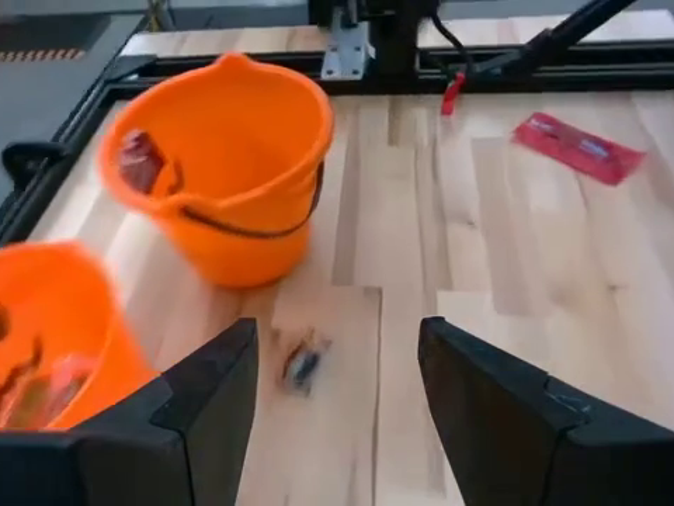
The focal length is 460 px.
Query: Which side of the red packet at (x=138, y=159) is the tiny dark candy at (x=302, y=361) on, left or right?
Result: right
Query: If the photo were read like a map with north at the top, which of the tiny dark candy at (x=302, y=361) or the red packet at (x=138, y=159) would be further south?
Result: the tiny dark candy
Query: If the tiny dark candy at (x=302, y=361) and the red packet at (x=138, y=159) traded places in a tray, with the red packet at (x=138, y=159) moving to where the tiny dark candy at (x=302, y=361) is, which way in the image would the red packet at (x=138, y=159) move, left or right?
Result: right
